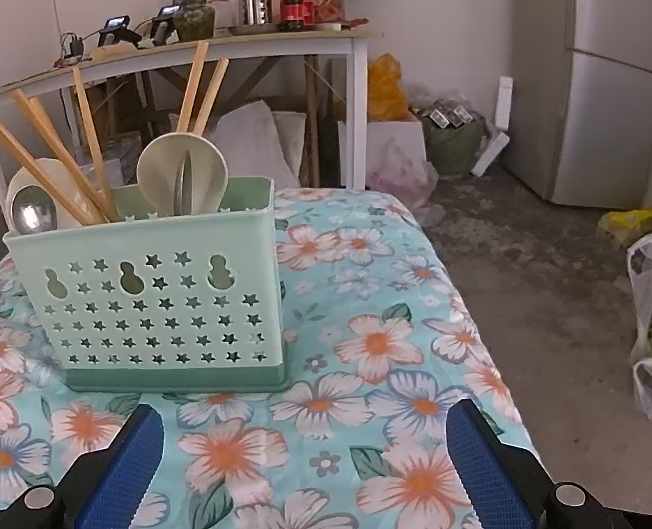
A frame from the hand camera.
Q1. how far away is the spot at pixel (199, 225) from the camera in this shot
A1. About 9 inches.

Q2. So how far away from us is the spot at pixel (274, 329) in this picture?
A2. About 11 inches.

Q3. Which is the far one, the spot at pixel (346, 17) or the spot at pixel (334, 238)?
A3. The spot at pixel (346, 17).

Q4. What distance separates the spot at pixel (301, 454) from the camera?
A4. About 10 inches.

